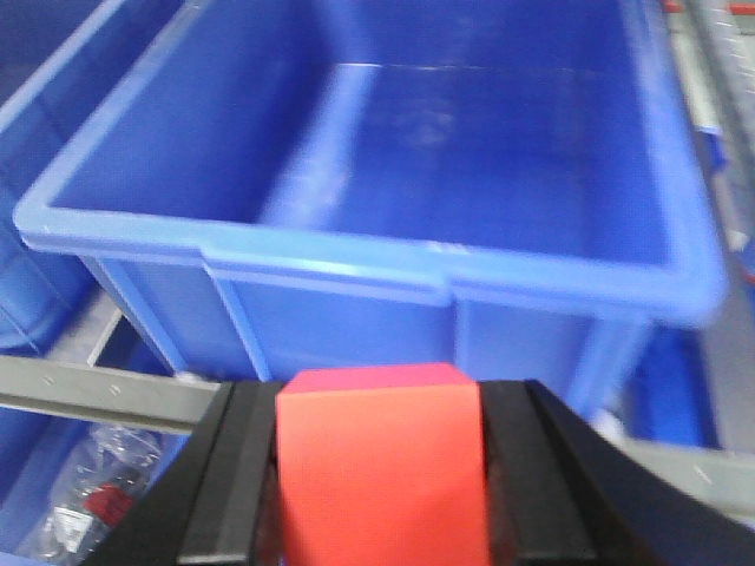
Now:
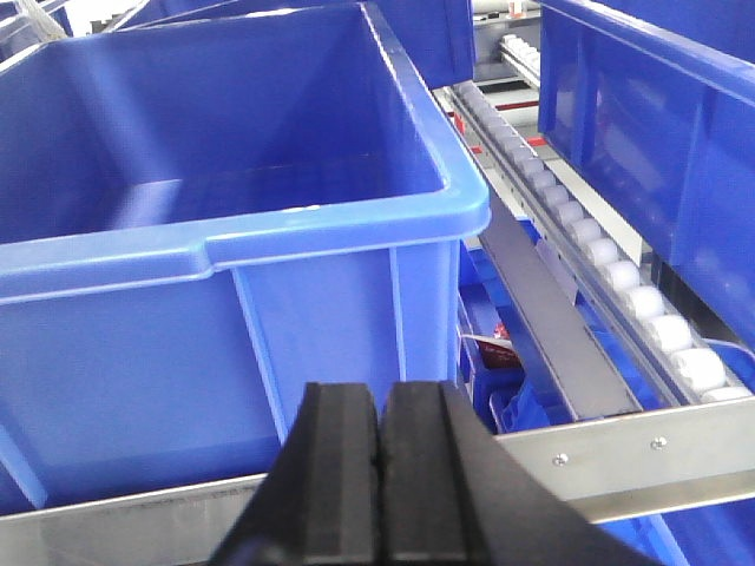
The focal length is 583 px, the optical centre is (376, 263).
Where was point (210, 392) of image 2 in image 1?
hidden
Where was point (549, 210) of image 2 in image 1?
out of view
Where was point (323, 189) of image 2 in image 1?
[522, 112]
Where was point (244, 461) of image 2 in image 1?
hidden
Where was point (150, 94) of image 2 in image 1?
out of view
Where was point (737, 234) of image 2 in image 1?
out of view
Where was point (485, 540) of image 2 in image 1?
on the gripper
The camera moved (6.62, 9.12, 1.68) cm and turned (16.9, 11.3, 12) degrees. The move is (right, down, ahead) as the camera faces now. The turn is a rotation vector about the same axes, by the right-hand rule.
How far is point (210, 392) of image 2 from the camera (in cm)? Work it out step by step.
In image 1: hidden, so can't triangulate
Depth by eye ≈ 29.4 cm
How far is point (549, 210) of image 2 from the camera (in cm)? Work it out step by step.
In image 1: out of view, so can't triangulate
Depth by eye ≈ 59.5 cm
